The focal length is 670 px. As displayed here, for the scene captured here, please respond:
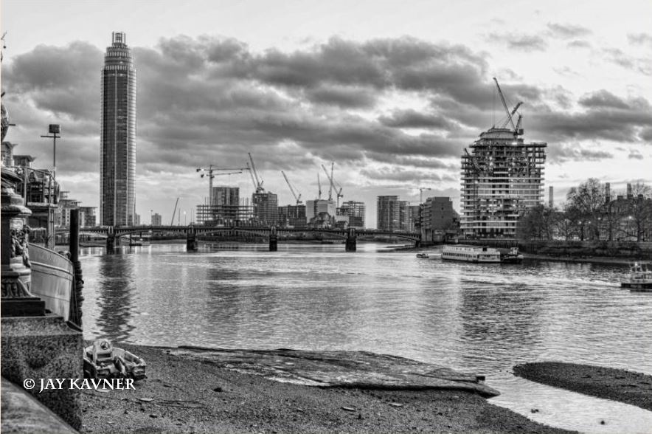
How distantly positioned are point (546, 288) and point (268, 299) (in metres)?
31.9

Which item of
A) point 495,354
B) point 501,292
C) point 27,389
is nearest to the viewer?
point 27,389

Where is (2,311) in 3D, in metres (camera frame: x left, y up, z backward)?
(4.89, -1.43, -10.14)

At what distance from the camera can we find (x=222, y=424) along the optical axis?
605 inches

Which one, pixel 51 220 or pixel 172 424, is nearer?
pixel 172 424

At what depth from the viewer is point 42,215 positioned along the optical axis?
129 feet

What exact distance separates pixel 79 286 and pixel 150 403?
2872 cm

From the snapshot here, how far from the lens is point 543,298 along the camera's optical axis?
62.2 meters

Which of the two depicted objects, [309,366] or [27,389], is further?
[309,366]

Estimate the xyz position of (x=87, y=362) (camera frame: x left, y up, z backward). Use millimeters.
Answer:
(5890, -3596, -16547)

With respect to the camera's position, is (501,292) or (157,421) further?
(501,292)

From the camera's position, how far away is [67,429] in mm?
7520

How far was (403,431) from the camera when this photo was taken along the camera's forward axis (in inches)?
697

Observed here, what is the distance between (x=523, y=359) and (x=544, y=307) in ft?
78.2

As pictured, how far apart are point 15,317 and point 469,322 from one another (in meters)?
38.3

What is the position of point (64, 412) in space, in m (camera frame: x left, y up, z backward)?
(3.96, -2.96, -10.14)

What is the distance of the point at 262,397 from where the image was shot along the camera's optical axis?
19359mm

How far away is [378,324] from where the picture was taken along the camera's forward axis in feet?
145

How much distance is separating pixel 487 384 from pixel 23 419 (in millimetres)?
21613

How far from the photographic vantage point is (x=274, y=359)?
27469mm

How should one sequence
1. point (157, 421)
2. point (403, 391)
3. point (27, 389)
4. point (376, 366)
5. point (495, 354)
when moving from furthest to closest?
point (495, 354), point (376, 366), point (403, 391), point (157, 421), point (27, 389)

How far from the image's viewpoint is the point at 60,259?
28.3 meters

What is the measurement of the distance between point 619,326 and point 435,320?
11831 millimetres
